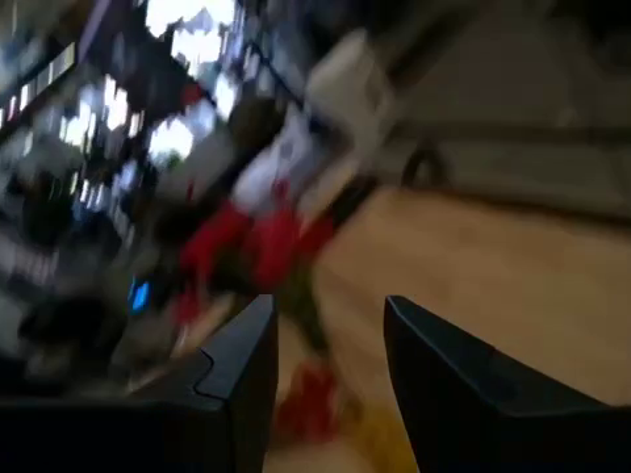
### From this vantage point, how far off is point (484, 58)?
2869 millimetres.

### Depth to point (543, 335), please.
490 millimetres.

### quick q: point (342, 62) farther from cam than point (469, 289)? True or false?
True.

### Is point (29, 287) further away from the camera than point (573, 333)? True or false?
True.

